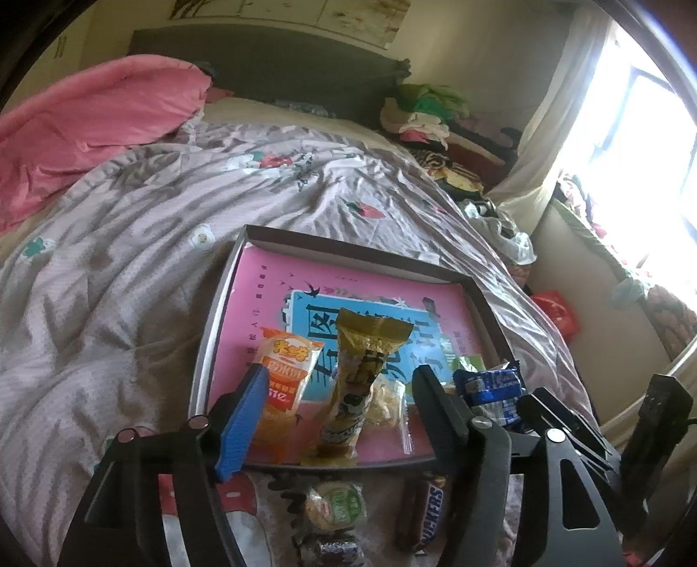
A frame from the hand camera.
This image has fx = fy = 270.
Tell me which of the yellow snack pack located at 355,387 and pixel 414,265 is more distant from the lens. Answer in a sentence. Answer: Between the yellow snack pack located at 355,387 and pixel 414,265, the greater distance from the camera belongs to pixel 414,265.
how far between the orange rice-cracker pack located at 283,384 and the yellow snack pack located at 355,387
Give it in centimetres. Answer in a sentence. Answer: The actual distance between the orange rice-cracker pack located at 283,384 and the yellow snack pack located at 355,387 is close to 6.1 cm.
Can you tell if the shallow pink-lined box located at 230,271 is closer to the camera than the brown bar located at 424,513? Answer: No
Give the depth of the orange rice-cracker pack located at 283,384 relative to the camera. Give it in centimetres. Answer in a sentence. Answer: Along the camera's viewing axis, the orange rice-cracker pack located at 283,384 is 16.7 cm out.
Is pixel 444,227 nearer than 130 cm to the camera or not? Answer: Yes
